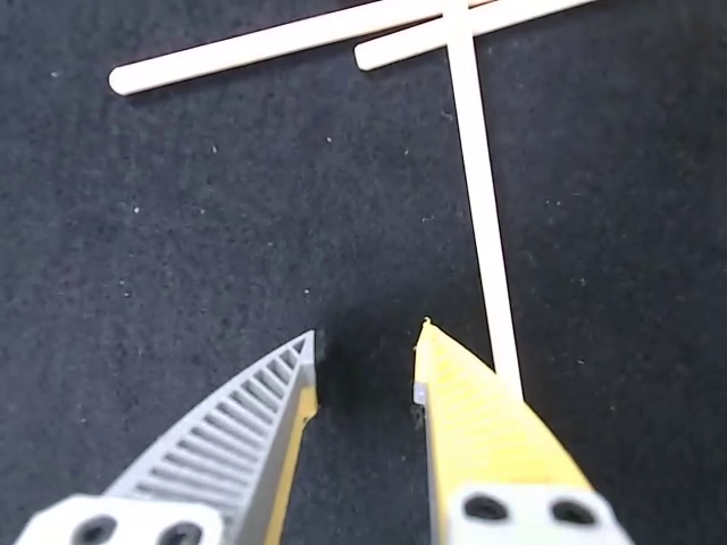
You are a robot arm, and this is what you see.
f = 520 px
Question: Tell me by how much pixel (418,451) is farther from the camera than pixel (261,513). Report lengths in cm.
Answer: Around 4 cm.

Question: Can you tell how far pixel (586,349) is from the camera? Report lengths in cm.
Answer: Around 12 cm.

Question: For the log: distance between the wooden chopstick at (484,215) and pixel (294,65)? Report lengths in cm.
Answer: Around 6 cm.

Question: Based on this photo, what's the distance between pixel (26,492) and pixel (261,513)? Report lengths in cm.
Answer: Around 9 cm.

